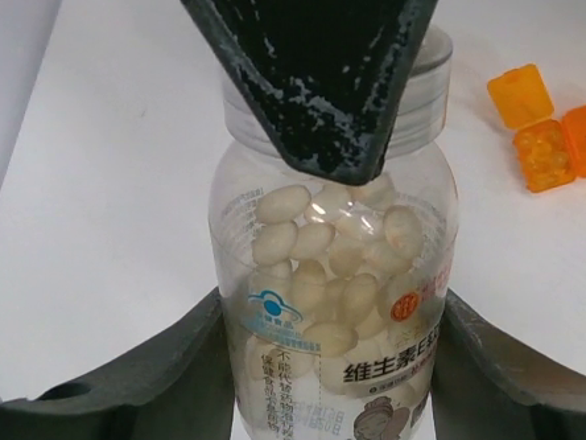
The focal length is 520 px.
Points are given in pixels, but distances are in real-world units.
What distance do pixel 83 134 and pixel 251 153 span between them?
1.744 ft

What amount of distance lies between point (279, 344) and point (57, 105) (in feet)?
1.90

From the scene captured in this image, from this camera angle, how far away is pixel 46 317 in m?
0.63

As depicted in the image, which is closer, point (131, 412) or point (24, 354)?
point (131, 412)

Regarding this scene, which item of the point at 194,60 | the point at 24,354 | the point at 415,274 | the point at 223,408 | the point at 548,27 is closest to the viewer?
the point at 415,274

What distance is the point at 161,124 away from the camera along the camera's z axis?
19.82 inches

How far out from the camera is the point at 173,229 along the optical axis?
502 mm

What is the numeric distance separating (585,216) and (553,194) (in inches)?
0.89

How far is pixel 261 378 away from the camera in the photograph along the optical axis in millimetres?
110

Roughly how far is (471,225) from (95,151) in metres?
0.40

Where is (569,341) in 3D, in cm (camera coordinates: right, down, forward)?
(17.3, 7.6, 30.5)

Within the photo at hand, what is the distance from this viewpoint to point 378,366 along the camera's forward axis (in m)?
0.10

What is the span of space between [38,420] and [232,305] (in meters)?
0.05

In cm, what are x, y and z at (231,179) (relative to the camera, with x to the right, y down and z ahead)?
(-1.1, -0.8, 9.8)

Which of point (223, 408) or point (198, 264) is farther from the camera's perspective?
point (198, 264)

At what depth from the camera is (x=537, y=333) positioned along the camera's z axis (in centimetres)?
31.6

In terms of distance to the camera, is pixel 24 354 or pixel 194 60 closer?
pixel 194 60

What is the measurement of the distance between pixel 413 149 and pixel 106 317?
1.772 ft

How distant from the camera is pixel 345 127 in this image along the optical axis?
0.07 meters

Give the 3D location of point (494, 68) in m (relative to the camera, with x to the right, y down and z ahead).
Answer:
(0.130, -0.098, 0.324)

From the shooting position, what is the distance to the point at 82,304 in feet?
1.94

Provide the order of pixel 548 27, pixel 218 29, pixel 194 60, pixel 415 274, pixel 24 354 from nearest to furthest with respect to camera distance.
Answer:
pixel 218 29
pixel 415 274
pixel 548 27
pixel 194 60
pixel 24 354

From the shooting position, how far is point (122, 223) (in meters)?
0.55
